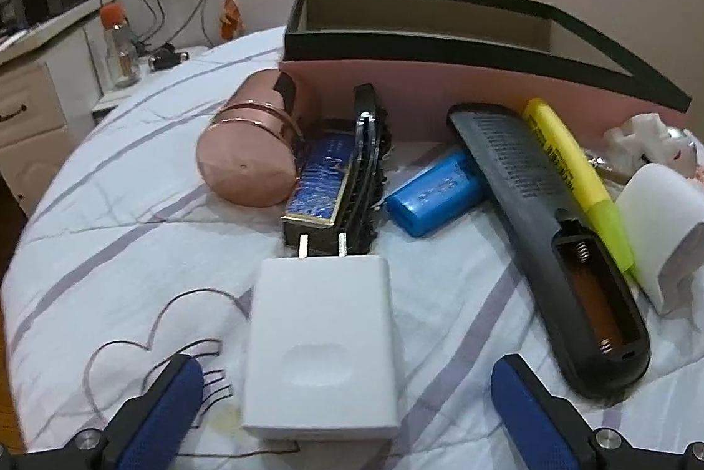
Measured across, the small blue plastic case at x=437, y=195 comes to 2.5cm.
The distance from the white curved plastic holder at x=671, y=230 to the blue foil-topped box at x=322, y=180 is 14.6cm.
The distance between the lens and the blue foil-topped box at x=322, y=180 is 15.0cm.
